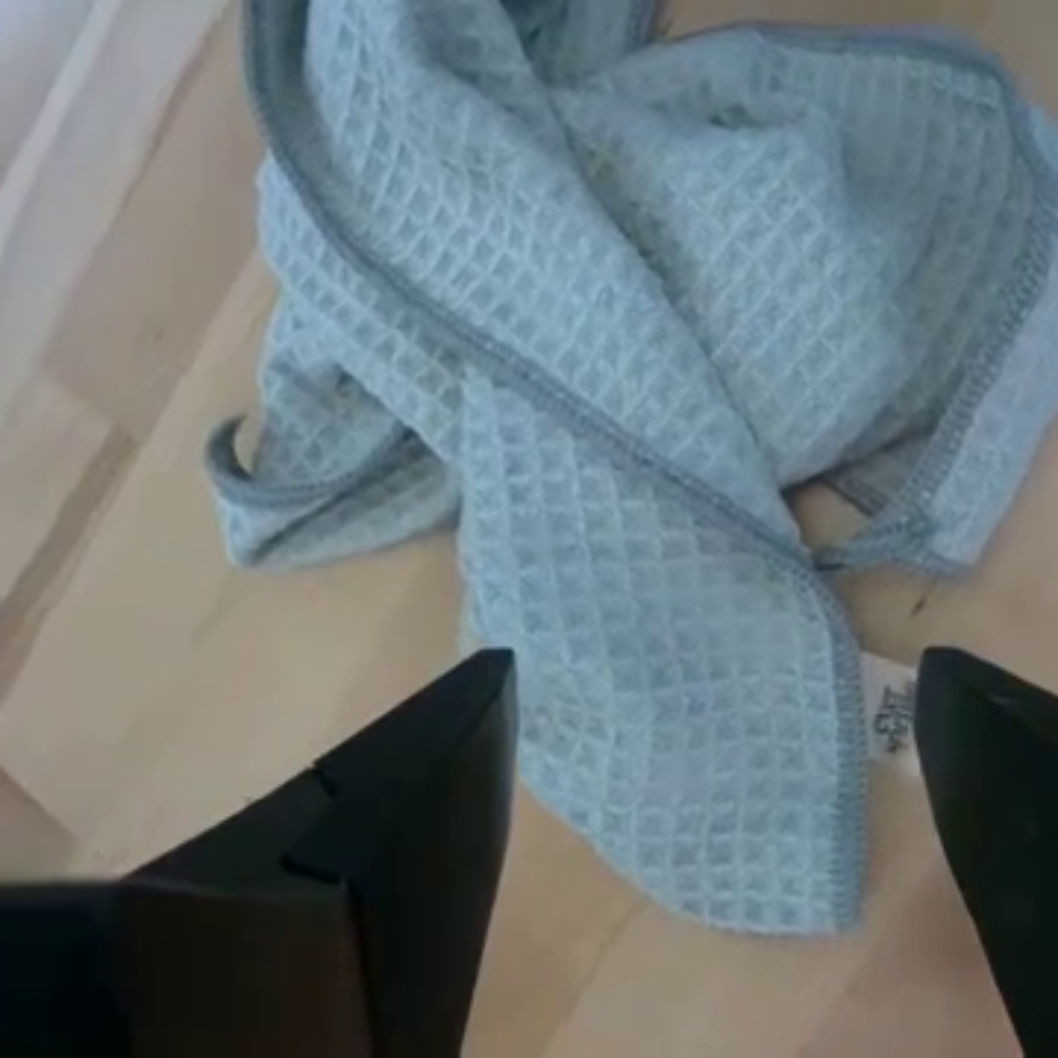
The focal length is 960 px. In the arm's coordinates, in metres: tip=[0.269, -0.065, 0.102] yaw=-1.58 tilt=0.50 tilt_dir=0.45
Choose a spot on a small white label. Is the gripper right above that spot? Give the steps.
Small white label: pixel (886, 674)
Going straight down, the gripper lands at: (782, 670)
Offset right in the picture ≈ 0.022 m
Offset up in the picture ≈ -0.002 m
Picture right, in the arm's axes = (cos(yaw), sin(yaw)) = (cos(-1.58), sin(-1.58)) = (-0.009, -1.000)
Picture up, in the arm's axes = (-sin(yaw), cos(yaw)) = (1.000, -0.009)
Move = offset right · picture right + offset up · picture up = 0.022 · (-0.009, -1.000) + (-0.002) · (1.000, -0.009) = (-0.002, -0.022) m
Goal = tip + move = (0.269, -0.065) + (-0.002, -0.022) = (0.267, -0.087) m
Length of the move = √((-0.002)² + (-0.022)²) = 0.022 m
Lined up (within 0.02 m)? 0.022 ≥ 0.02, so no
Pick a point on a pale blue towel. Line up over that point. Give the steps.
Pale blue towel: pixel (703, 268)
Going straight down, the gripper lands at: (782, 670)
Offset right in the picture ≈ -0.015 m
Offset up in the picture ≈ 0.090 m
Picture right, in the arm's axes = (cos(yaw), sin(yaw)) = (cos(-1.58), sin(-1.58)) = (-0.009, -1.000)
Picture up, in the arm's axes = (-sin(yaw), cos(yaw)) = (1.000, -0.009)
Move = offset right · picture right + offset up · picture up = -0.015 · (-0.009, -1.000) + 0.090 · (1.000, -0.009) = (0.090, 0.014) m
Goal = tip + move = (0.269, -0.065) + (0.090, 0.014) = (0.359, -0.051) m
Length of the move = √(0.090² + 0.014²) = 0.091 m
Already lined up (within 0.02 m)? 0.091 ≥ 0.02, so no
